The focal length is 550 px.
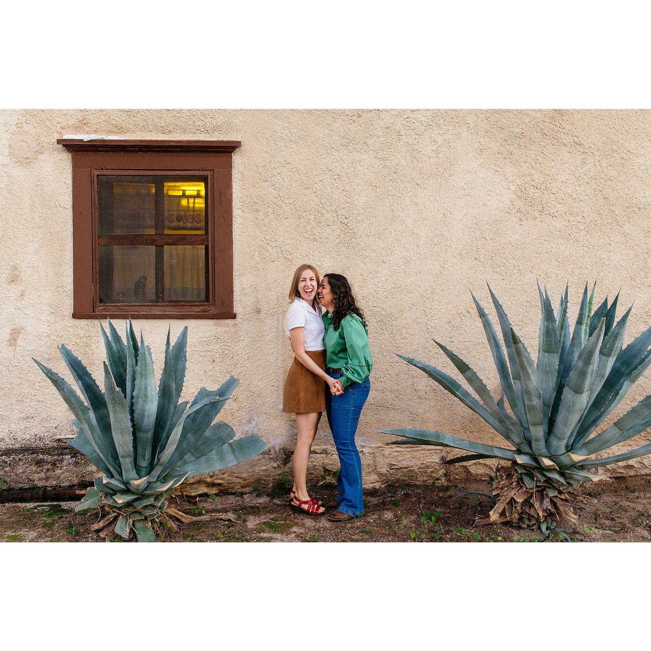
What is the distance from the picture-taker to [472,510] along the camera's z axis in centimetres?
359

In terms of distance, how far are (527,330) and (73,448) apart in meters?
3.32

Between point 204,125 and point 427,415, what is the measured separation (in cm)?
259

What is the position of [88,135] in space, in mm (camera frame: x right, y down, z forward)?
(-1631, -1304, 3785)

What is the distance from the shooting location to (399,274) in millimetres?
3951

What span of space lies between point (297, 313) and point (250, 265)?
0.72m

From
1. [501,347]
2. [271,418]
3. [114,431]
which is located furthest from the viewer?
[271,418]

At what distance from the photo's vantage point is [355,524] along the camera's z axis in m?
3.38

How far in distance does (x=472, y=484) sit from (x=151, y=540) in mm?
2261

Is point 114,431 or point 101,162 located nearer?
point 114,431

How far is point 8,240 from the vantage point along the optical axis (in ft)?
12.5

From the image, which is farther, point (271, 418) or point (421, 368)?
point (271, 418)

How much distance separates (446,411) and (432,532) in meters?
0.96

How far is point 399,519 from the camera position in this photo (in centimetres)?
347

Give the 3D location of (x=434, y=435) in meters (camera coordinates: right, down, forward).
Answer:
(0.63, 0.63, 3.17)

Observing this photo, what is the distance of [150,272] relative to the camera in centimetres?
394

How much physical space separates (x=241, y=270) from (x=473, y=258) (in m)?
1.67

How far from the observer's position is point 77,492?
3818 millimetres

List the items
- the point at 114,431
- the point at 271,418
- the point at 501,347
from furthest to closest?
the point at 271,418
the point at 501,347
the point at 114,431

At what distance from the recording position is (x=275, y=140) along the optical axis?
389 cm

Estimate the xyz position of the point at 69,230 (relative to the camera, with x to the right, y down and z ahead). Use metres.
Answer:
(-1.78, -0.66, 3.83)

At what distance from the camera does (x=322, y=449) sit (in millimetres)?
3938

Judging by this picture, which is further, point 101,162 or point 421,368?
point 101,162
